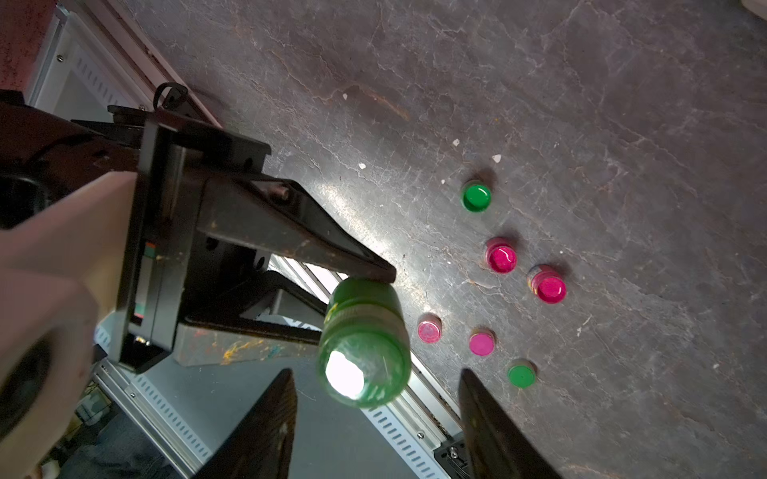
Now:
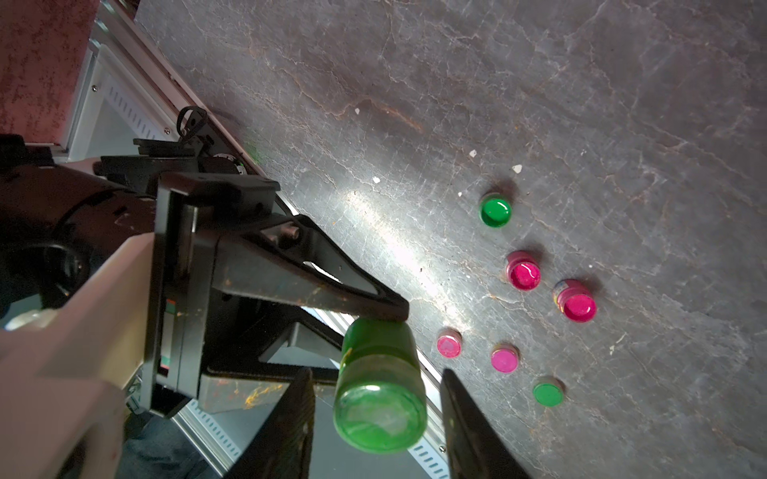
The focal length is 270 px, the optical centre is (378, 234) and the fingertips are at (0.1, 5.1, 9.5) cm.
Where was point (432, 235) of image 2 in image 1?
[416, 222]
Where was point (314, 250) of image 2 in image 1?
[303, 214]
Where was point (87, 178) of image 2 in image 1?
[63, 121]
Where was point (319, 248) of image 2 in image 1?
[308, 212]
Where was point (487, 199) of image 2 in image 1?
[468, 186]
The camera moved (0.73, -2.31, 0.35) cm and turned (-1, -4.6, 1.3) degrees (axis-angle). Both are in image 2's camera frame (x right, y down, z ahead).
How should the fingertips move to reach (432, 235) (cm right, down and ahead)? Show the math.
Match in image 1: (416, 222)
Lens distortion: small
Without the rotation = (416, 222) rotated by (1, 4.6, -1.3) degrees = (438, 216)
Parallax in y = 216 − 235 = -19 px
Pixels from centre = 216 − 234 = -18 px
Depth = (focal length × move down − pixels from centre × move ahead) ÷ parallax = (270 × (-2.31) − (-18) × 0.35) ÷ (-19) = (-623.7 − (-6.3)) ÷ (-19) = -617.4 ÷ (-19) = 32.5 cm
Right of the camera = (x − centre x) × depth ÷ focal length = (432 − 378) × 32.5 ÷ 270 = 6.5 cm
Down from the camera = (y − centre y) × depth ÷ focal length = (235 − 234) × 32.5 ÷ 270 = 0.1 cm
Offset = (right, down, depth) − fingertips = (6.5, 0.1, 32.5) − (0.1, 5.1, 9.5) = (6.4, -5.0, 23.0) cm
Between the fingers? no
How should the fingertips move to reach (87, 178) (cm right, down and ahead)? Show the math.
Match in image 1: (63, 121)
Lens distortion: small, but non-square pixels can throw off triangulation
Estimated depth ≈ 14.1 cm
Right of the camera ≈ -15.3 cm
Down from the camera ≈ -2.7 cm
Offset = (right, down, depth) − fingertips = (-15.3, -2.7, 14.1) − (0.1, 5.1, 9.5) = (-15.4, -7.8, 4.6) cm
Between the fingers? no
